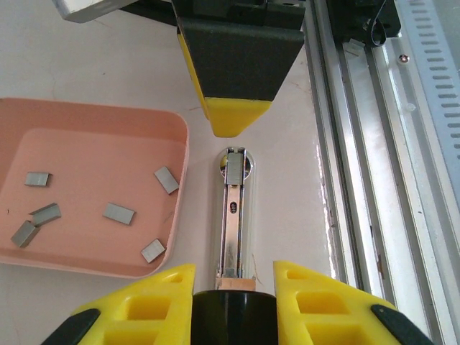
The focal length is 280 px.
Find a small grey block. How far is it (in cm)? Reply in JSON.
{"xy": [163, 175], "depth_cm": 25.1}
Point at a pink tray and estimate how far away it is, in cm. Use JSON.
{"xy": [103, 152], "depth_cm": 26.5}
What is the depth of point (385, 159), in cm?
26.1
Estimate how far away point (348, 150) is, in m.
0.265
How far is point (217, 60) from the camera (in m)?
0.130
